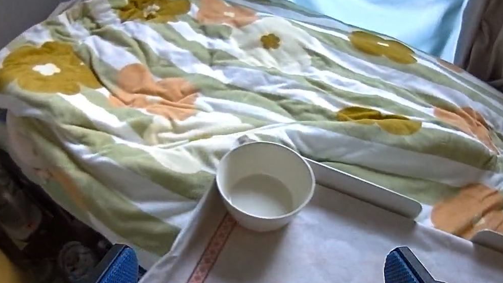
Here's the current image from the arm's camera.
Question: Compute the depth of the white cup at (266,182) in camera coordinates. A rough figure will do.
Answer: 42 cm, roughly.

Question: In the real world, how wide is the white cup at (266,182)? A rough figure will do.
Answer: Just about 12 cm.

